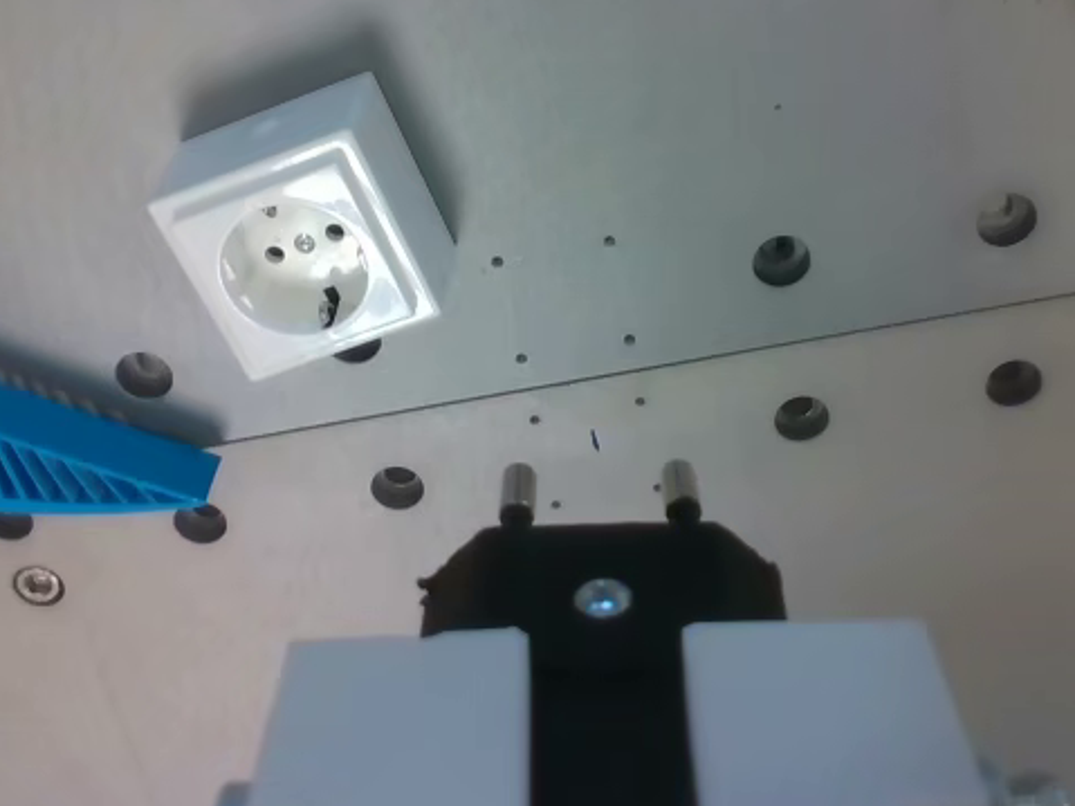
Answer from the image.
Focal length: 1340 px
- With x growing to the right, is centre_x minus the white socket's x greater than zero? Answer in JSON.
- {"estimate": "yes"}
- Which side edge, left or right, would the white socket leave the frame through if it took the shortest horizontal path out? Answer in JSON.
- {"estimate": "left"}
